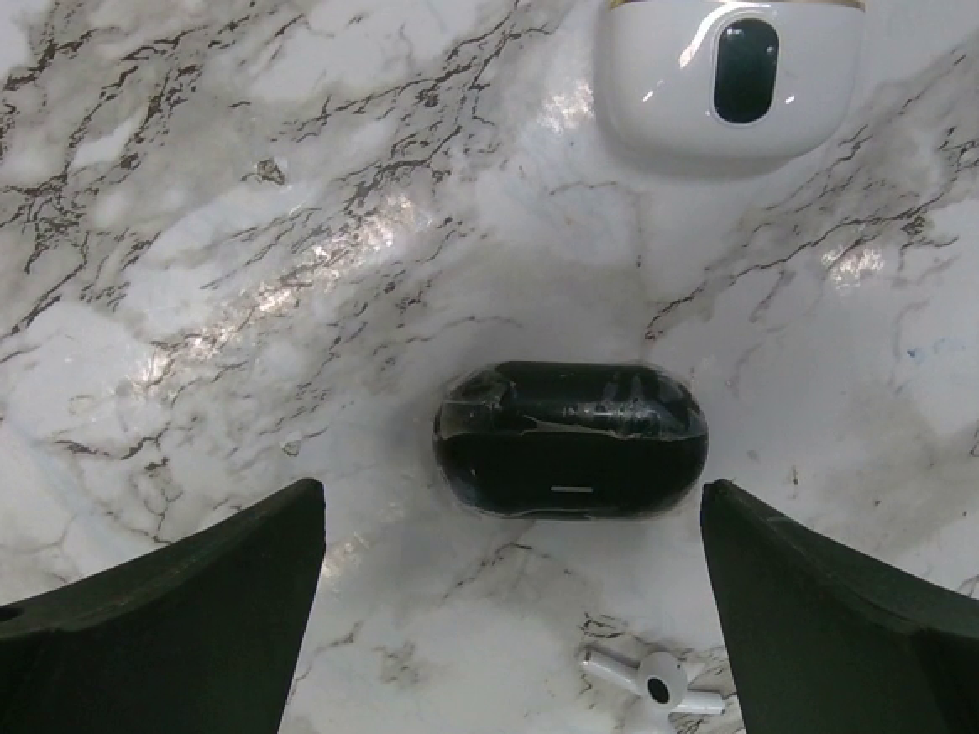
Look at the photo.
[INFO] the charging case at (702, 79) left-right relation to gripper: right
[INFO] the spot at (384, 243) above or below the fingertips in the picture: above
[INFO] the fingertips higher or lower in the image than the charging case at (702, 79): lower
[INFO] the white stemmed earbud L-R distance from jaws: 40 mm to the right
